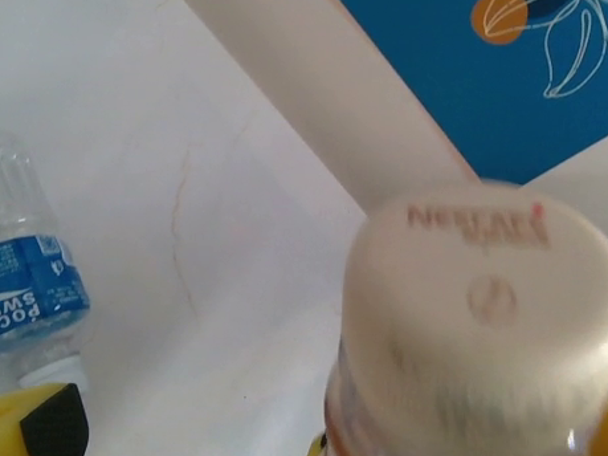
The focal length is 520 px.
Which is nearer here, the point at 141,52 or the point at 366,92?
the point at 141,52

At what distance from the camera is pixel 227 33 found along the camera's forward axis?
0.71m

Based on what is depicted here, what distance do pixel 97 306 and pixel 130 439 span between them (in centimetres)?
9.0

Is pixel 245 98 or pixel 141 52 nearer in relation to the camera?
pixel 141 52

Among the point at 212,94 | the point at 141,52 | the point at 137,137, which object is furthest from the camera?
the point at 212,94

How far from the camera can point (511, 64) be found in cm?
59.6

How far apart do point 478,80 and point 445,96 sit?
4.4 centimetres

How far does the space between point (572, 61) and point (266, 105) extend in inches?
14.02

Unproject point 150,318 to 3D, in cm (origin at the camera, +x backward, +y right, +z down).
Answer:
(-38.5, -11.2, 6.6)

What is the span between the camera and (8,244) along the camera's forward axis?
0.901 ft

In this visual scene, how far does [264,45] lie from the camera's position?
696 mm

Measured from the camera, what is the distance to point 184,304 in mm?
412

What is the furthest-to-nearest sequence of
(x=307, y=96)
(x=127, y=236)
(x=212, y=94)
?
(x=307, y=96) > (x=212, y=94) > (x=127, y=236)

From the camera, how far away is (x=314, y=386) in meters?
0.47

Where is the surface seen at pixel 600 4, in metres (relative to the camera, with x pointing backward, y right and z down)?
(-0.536, 0.316, -0.238)

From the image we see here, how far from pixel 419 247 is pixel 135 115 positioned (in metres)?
0.45

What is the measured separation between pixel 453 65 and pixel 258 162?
0.27 metres

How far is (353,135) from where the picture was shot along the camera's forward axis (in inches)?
27.95

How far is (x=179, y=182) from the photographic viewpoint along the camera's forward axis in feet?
1.55

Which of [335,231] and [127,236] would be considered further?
[335,231]

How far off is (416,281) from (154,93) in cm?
49.2

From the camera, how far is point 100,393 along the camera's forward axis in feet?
1.09

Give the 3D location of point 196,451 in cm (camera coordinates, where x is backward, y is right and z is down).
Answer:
(-35.9, -7.3, 15.2)
